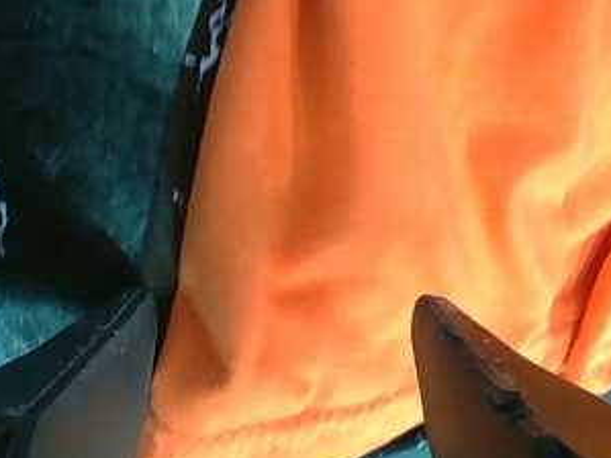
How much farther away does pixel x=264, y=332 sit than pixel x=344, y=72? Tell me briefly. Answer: Pixel x=264, y=332 sits 0.024 meters further back.
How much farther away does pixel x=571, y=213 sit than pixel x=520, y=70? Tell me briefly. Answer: Pixel x=571, y=213 sits 0.045 meters further back.
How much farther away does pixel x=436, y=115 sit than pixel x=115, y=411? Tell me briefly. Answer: Pixel x=436, y=115 sits 0.020 meters further back.
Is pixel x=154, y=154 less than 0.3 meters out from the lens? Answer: yep
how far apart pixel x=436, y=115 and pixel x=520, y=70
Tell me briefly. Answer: Just about 0.021 meters.
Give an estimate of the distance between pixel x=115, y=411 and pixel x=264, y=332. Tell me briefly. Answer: My estimate is 0.037 meters.
